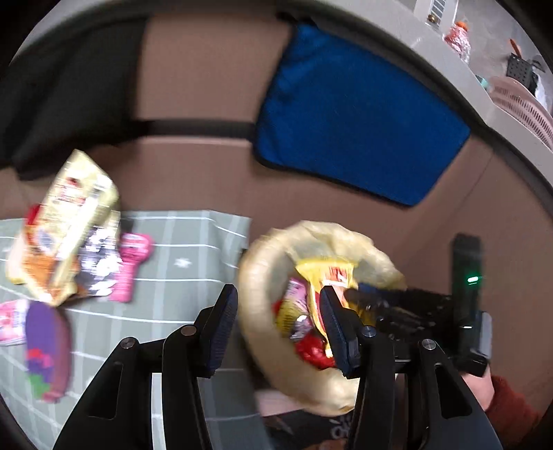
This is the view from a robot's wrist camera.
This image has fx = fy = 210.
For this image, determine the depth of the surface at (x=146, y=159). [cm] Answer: That's 21.8 cm.
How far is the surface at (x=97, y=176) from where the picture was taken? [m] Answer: Roughly 0.165 m.
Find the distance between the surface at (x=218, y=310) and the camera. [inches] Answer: The camera is 3.5 in from the surface at (x=218, y=310).
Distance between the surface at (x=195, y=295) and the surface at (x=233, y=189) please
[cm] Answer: 14.9 cm or so.
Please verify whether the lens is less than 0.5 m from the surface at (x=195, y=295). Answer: yes
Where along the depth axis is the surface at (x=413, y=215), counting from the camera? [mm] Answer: It's 402 mm away.
